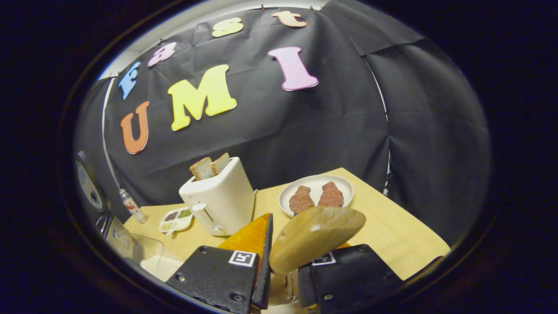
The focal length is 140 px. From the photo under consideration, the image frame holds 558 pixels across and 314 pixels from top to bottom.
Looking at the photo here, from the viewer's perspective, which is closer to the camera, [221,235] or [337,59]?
[221,235]

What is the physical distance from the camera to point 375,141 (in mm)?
610

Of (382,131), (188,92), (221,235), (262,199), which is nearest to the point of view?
(221,235)

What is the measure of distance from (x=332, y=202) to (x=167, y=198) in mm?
803

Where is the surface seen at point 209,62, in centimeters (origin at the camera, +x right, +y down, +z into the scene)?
(-36.1, -55.8, 47.1)

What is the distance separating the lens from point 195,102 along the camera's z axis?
20.10 inches

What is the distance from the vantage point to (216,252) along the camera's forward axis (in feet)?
0.198

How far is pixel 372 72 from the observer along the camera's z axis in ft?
1.671

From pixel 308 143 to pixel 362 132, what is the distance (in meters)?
0.286

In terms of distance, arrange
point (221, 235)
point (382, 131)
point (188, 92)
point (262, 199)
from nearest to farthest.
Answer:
point (221, 235)
point (262, 199)
point (188, 92)
point (382, 131)

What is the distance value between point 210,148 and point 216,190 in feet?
1.267

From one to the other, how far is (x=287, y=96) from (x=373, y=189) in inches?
19.90

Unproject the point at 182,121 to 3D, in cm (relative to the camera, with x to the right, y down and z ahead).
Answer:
(-46.4, -20.2, 51.7)

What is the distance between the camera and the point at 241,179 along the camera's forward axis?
1.175 feet

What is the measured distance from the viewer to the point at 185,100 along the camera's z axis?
0.500 meters

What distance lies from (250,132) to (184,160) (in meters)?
0.351

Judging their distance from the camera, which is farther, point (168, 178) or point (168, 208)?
point (168, 178)

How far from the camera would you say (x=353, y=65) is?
503 mm

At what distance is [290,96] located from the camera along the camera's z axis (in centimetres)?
53.8

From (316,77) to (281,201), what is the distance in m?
0.594

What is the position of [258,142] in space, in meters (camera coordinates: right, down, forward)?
(-0.092, -0.081, 0.569)

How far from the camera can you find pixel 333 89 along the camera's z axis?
0.539 metres
